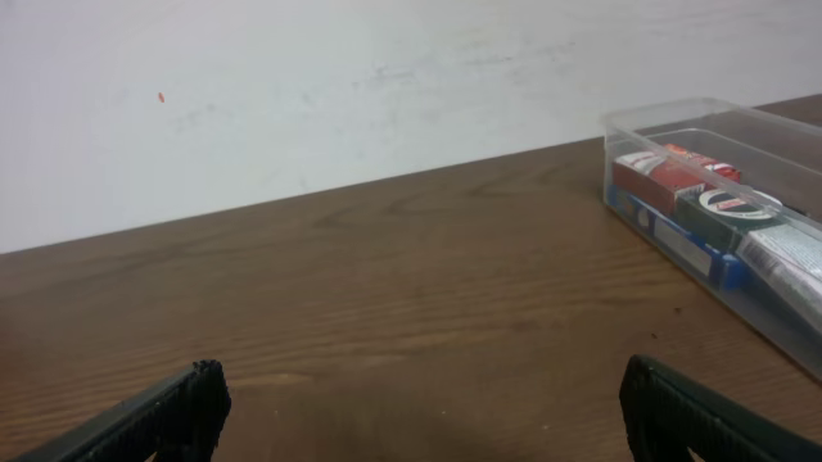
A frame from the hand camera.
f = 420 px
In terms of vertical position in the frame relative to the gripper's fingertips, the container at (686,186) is further up.
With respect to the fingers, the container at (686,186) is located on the right.
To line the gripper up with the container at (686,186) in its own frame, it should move 24.2 cm to the right and 5.4 cm down.
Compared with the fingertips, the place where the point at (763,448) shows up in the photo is lower.
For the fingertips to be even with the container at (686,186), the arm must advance 27.7 cm.
